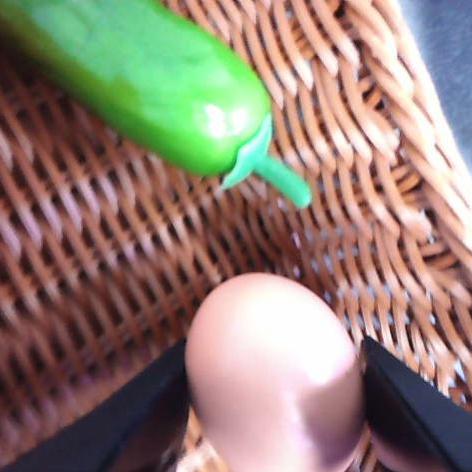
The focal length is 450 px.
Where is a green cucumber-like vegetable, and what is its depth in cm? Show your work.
Location: (139, 76)
Endpoints: (115, 127), (185, 18)
Apparent span = sqrt((185 - 115)^2 + (127 - 18)^2) = 130 px
Actual span ≈ 3.0 cm
Distance = focal length * actual span / apparent span = 450 * 3.0 / 130 = 10.4 cm
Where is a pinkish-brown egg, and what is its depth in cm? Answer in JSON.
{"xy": [277, 377], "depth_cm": 8.9}
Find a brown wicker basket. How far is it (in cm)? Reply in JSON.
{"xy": [431, 250], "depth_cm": 11.7}
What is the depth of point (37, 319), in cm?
12.2
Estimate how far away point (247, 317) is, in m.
0.10
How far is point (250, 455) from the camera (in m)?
0.09
